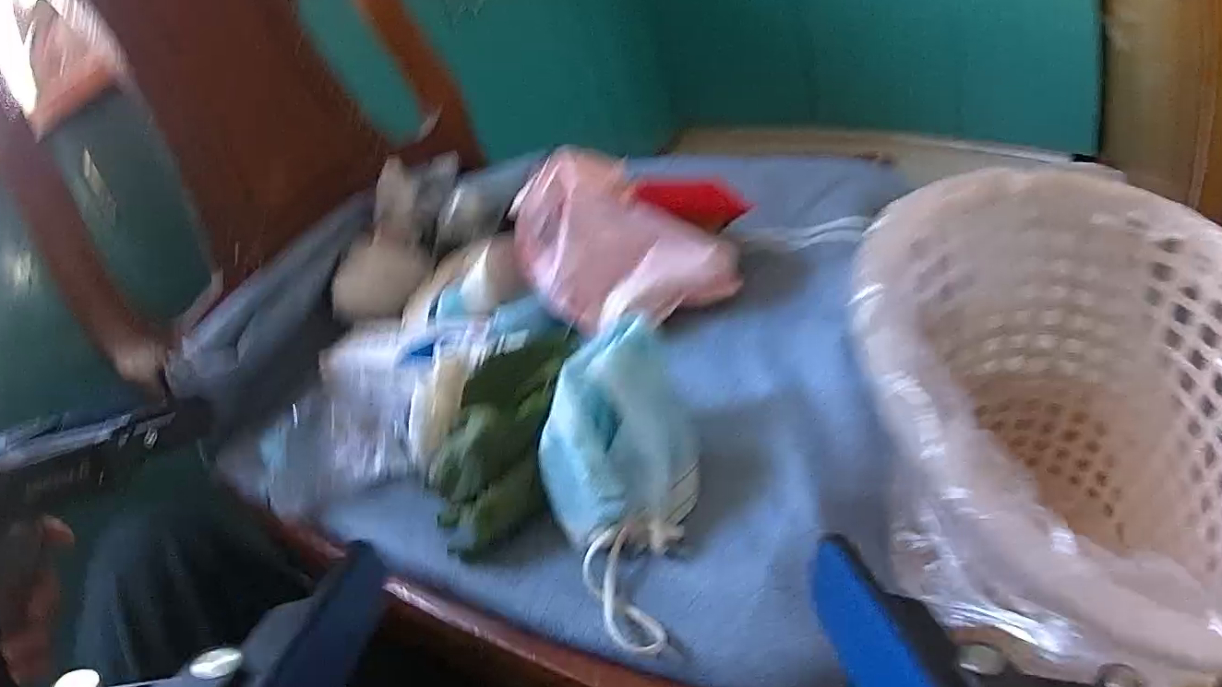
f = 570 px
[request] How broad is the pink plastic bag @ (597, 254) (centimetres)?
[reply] My estimate is 7.7 cm.
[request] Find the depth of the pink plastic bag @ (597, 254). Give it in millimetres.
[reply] Depth: 302 mm.
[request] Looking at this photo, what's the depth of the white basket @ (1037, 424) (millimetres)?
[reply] The camera is 305 mm from the white basket @ (1037, 424).
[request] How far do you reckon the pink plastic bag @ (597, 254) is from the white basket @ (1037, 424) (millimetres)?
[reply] Around 317 mm, point to point.
